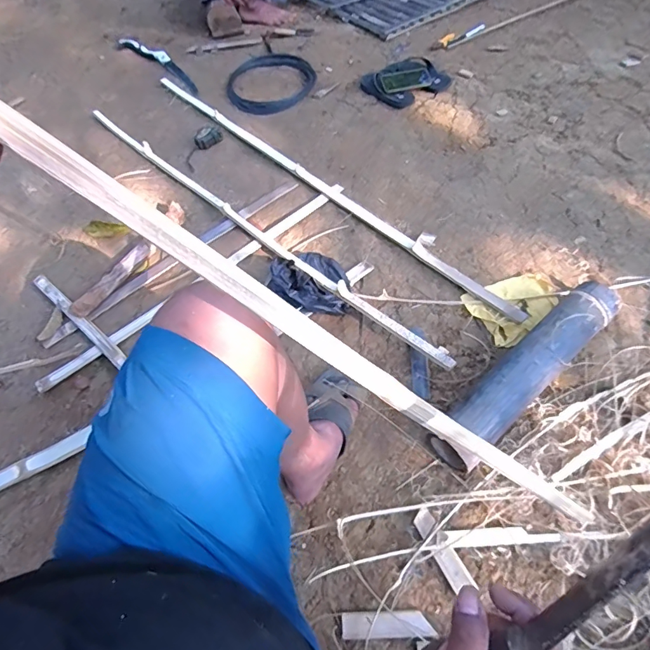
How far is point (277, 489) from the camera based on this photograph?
0.468m

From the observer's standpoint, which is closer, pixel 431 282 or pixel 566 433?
pixel 566 433

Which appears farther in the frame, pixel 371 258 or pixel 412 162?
pixel 412 162

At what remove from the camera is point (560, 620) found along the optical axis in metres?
0.269

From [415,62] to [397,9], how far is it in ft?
1.936

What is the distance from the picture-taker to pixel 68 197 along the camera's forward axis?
4.504 ft

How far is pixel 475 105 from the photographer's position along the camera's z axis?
4.790 ft

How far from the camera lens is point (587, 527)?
728 mm

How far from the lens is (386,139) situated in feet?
4.558

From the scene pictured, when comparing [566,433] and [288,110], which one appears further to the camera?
[288,110]

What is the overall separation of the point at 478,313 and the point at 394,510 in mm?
468

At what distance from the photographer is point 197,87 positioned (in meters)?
1.642

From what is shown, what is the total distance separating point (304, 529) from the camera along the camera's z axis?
30.71 inches

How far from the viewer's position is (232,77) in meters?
1.670

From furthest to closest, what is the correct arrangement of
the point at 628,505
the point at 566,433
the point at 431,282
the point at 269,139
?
the point at 269,139 > the point at 431,282 > the point at 566,433 > the point at 628,505

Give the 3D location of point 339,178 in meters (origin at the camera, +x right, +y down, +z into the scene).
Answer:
(0.042, -0.434, 1.303)

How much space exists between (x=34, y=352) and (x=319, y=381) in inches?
27.47

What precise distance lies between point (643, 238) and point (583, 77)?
81.3cm

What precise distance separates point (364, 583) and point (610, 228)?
0.998 metres

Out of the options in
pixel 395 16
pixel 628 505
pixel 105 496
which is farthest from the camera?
pixel 395 16

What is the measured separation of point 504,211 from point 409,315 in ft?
1.405

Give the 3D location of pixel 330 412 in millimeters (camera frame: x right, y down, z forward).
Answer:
(10, 166, 840)

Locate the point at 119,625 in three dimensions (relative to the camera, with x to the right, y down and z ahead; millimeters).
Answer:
(-118, 172, 253)
